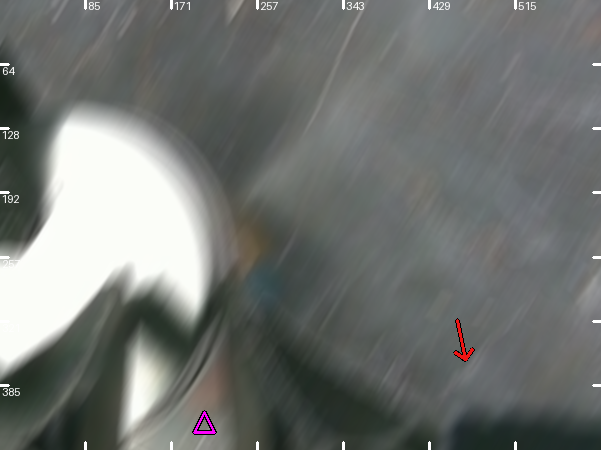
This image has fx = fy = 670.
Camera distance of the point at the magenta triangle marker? About 8.3 inches.
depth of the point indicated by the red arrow About 7.9 inches.
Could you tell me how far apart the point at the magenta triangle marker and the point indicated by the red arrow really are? About 3.2 inches.
